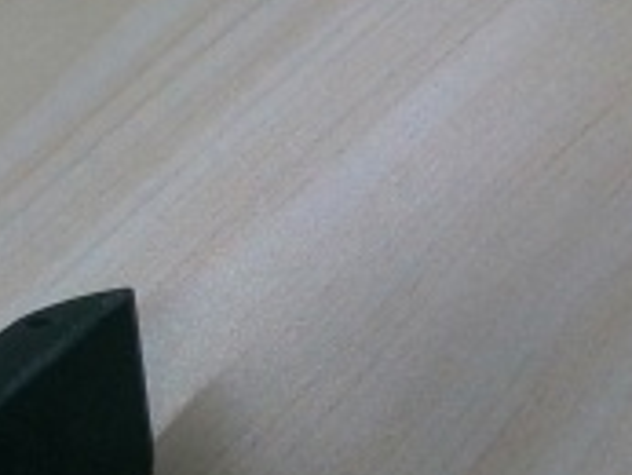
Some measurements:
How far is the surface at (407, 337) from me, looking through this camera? Roughly 119 millimeters from the viewpoint.
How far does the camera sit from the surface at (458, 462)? I'd estimate 108 millimeters.
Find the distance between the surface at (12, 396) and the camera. Somewhere near 70 millimeters.
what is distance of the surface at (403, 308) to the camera Its depth is about 121 millimeters.
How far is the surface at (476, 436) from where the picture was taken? About 109 millimeters.
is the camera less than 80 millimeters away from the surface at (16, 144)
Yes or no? No.
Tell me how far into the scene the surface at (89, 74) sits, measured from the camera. About 156 millimeters from the camera.
